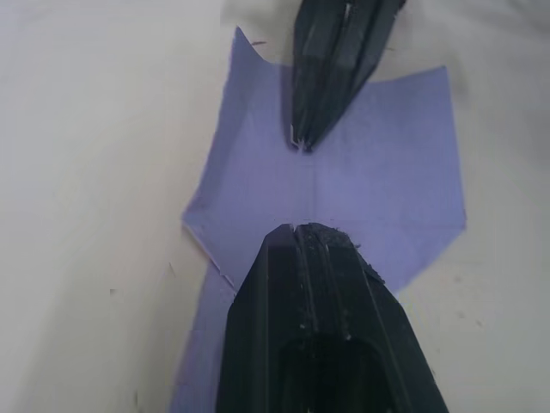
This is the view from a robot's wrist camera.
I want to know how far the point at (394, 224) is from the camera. 110 mm
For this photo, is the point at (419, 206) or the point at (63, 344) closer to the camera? the point at (63, 344)
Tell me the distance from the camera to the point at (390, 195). 116 mm
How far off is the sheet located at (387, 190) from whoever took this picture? 117 mm
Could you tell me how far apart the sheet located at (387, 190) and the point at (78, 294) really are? 102 mm
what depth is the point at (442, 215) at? 113 mm
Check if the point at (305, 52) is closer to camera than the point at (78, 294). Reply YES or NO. NO
